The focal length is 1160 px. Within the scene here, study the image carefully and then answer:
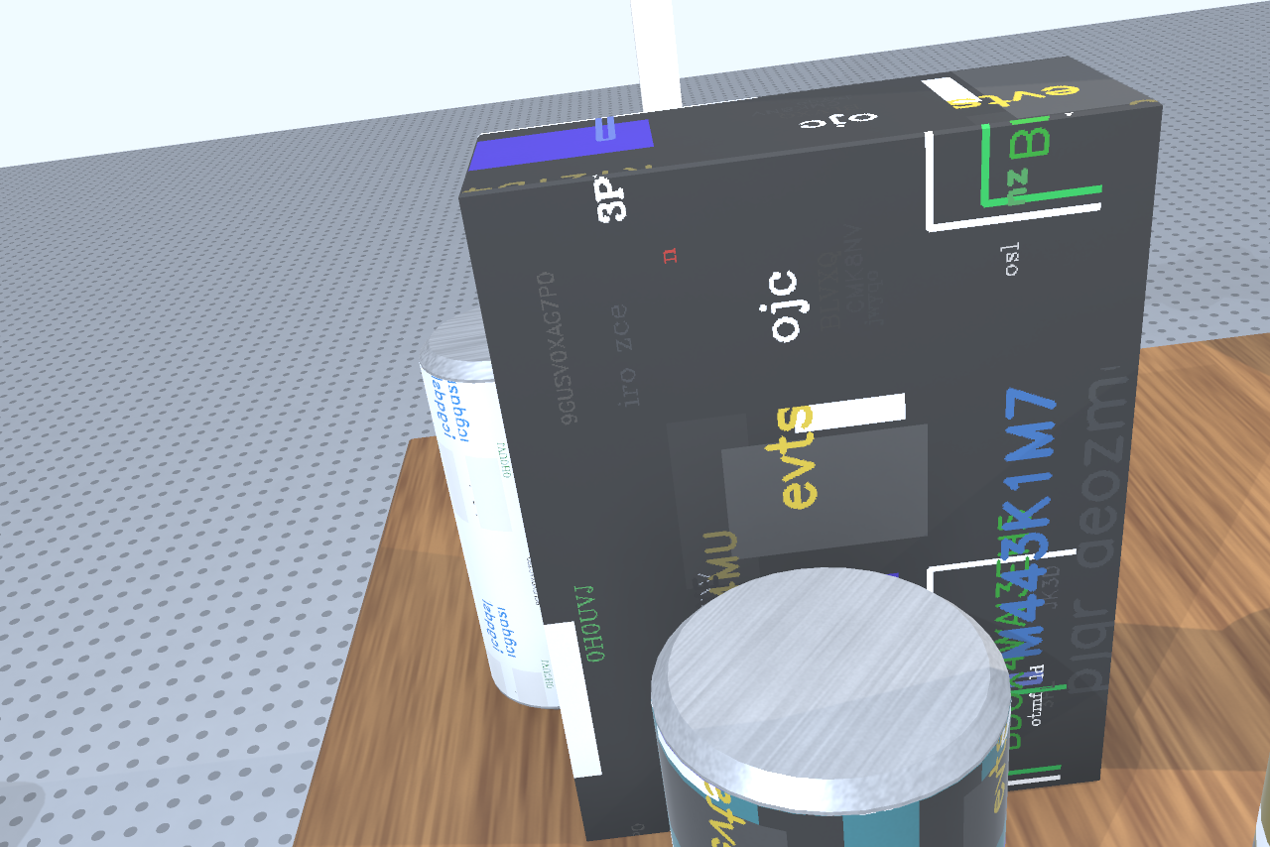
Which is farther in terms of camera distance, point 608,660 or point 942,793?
point 608,660

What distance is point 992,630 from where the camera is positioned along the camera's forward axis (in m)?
0.314

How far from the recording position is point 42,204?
414.6 centimetres

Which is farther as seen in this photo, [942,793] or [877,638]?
[877,638]

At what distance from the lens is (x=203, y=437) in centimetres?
230.3

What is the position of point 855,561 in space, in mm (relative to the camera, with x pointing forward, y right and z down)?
(302, 58, 36)

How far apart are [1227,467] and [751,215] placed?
1.050ft

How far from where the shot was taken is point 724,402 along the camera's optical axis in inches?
10.96

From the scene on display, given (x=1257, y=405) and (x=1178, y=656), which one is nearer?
(x=1178, y=656)

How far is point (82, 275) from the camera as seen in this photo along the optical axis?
10.986 feet

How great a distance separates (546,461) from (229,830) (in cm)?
126.3

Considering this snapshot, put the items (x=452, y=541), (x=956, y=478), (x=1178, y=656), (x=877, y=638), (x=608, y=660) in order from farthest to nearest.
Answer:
(x=452, y=541)
(x=1178, y=656)
(x=608, y=660)
(x=956, y=478)
(x=877, y=638)

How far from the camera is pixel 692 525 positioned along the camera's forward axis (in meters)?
0.294

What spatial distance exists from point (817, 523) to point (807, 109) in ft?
0.338

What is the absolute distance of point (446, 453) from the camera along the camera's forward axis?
1.177 ft

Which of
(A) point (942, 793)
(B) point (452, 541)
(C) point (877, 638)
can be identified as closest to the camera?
(A) point (942, 793)

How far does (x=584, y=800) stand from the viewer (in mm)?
338

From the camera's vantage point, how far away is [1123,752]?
35.2 cm

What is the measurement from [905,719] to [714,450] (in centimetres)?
8.6

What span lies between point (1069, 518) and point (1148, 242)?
0.075 metres

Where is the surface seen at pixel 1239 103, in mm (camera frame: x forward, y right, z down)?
(3450, 1806, -956)

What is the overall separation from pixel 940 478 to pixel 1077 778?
4.62 inches

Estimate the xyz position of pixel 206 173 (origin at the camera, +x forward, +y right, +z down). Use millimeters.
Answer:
(4266, -1581, -925)
